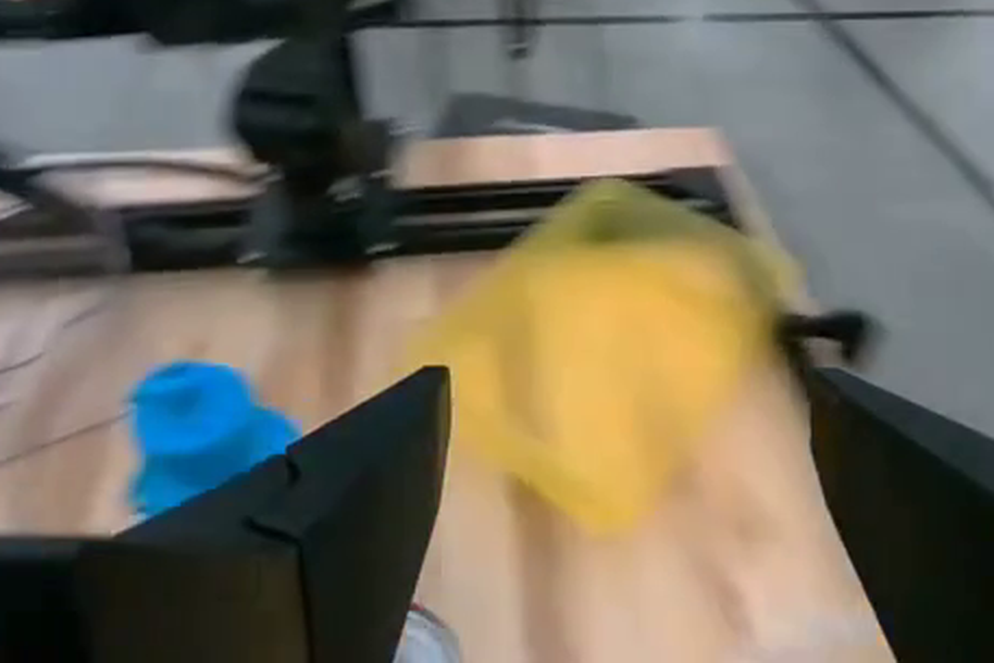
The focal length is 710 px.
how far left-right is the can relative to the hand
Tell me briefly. About 8.1 centimeters to the left, I think.
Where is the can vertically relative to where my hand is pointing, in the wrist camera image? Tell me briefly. Should be 25.6 centimeters down.
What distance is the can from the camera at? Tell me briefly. Roughly 37.9 centimeters from the viewpoint.
